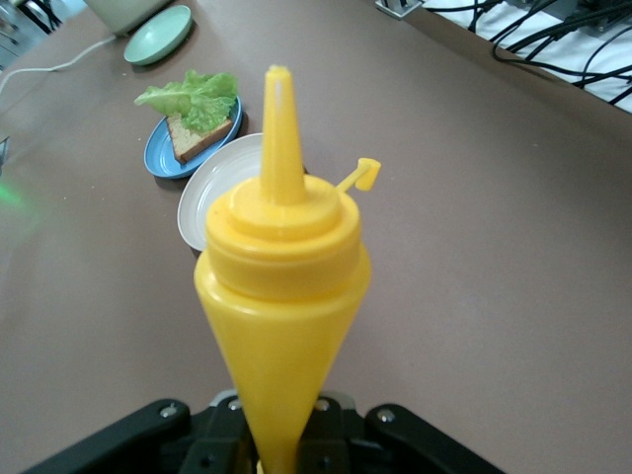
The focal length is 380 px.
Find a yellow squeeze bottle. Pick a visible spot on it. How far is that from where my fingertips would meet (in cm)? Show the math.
Where the fingertips would meet: pixel (293, 377), depth ≈ 16.4 cm
Yellow squeeze bottle: pixel (282, 296), depth ≈ 8.4 cm
Forward = object depth - fingertip depth = 8.4 - 16.4 = -8.0 cm
Right of the fingertips ≈ 0.3 cm
Down from the fingertips ≈ -4.7 cm
Total distance = √(forward² + right² + down²) = √((-8.0)² + 0.3² + (-4.7)²) = 9.3 cm
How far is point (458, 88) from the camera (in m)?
0.490
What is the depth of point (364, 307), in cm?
39.2
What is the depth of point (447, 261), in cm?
38.3
